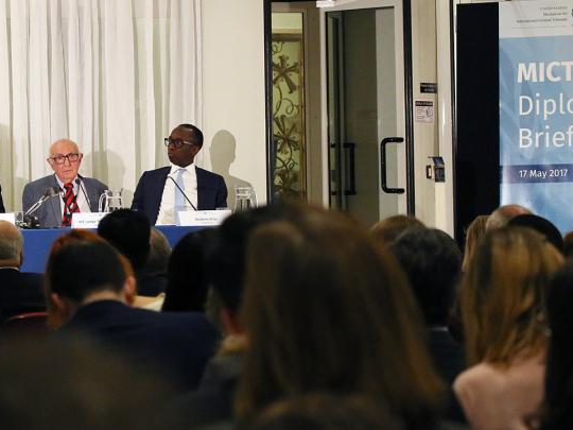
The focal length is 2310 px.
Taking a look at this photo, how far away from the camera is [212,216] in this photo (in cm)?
1249

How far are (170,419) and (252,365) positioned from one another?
0.88 meters

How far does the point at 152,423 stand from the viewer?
1.33 metres

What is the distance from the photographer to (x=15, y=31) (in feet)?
51.3

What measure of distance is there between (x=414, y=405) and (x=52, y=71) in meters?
13.7

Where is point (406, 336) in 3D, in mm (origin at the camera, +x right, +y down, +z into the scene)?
(122, 122, 2333)

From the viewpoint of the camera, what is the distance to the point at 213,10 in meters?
16.5

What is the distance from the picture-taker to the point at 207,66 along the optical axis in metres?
16.4

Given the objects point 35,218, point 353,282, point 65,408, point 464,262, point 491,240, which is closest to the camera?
point 65,408

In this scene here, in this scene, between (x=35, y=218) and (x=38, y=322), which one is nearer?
(x=38, y=322)

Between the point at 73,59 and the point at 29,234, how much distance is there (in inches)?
174

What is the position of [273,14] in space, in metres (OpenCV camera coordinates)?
(-0.11, -1.72, 19.83)

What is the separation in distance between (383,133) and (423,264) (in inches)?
461

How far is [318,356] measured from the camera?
2.18 meters

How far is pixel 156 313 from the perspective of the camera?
5.17 m

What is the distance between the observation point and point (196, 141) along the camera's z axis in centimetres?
1481

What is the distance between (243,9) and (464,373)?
12527mm

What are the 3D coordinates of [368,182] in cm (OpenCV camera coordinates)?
(62, -25, 1736)

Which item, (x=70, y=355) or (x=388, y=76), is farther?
(x=388, y=76)

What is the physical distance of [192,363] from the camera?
5.09m

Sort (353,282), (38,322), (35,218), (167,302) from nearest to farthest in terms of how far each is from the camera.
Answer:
(353,282) → (167,302) → (38,322) → (35,218)

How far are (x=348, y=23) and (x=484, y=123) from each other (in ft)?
11.6

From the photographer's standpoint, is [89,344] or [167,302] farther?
[167,302]
